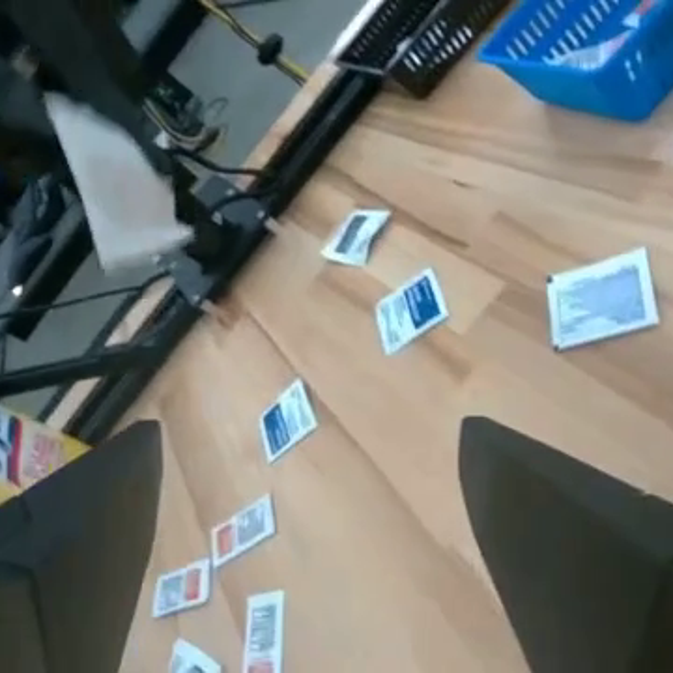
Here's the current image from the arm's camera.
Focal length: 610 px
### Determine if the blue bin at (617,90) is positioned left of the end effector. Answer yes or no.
no

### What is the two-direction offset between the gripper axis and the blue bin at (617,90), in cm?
Move 18.9 cm right and 6.9 cm up.

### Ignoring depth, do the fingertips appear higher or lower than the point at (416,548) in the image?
In the image, the fingertips appear higher than the point at (416,548).

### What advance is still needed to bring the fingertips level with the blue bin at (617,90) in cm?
26.3 cm in the pointing direction.

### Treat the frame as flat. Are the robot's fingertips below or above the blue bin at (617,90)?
In the frame, the robot's fingertips are below the blue bin at (617,90).

